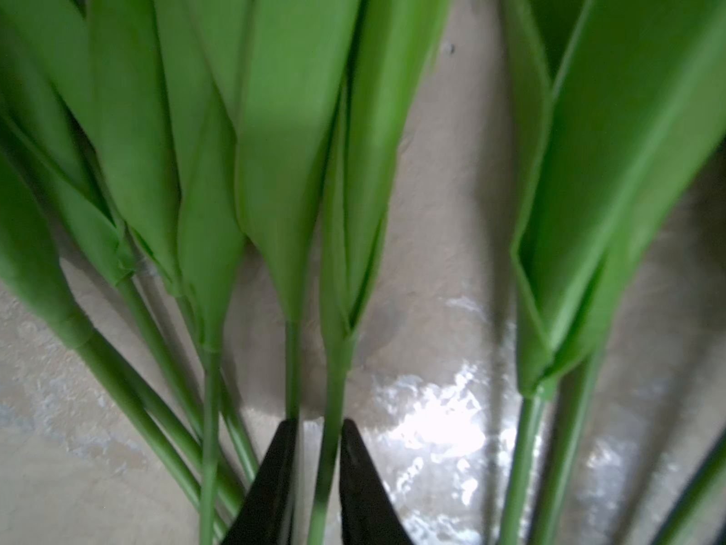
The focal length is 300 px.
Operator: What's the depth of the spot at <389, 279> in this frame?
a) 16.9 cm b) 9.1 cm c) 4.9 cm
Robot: b
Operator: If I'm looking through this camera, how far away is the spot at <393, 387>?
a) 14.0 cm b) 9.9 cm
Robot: b
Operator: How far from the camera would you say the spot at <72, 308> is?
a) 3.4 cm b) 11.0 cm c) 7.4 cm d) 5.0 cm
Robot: c
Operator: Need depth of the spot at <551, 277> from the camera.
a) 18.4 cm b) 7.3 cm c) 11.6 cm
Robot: b
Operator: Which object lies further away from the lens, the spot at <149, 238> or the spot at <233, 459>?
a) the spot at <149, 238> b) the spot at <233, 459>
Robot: b
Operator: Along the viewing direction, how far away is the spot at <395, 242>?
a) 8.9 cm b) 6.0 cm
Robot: a
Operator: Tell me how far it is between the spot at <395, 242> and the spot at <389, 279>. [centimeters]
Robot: 1.0 cm
